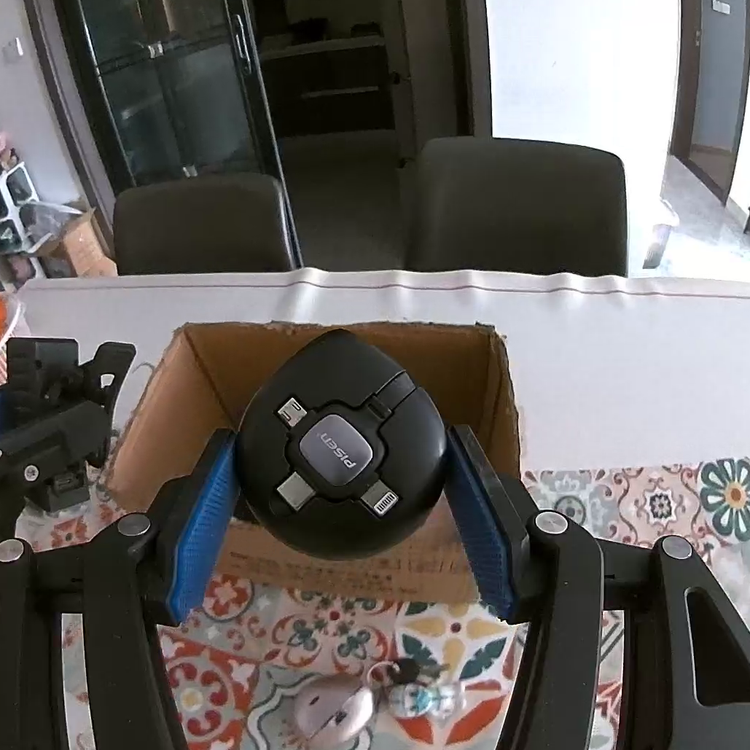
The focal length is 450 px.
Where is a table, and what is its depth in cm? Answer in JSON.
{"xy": [660, 358], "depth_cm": 41.3}
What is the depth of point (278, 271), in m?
0.678
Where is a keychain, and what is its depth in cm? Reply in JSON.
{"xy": [418, 690], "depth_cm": 21.6}
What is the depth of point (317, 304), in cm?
57.6
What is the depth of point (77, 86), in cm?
137.2
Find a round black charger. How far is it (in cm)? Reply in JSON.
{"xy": [340, 445], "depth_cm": 10.0}
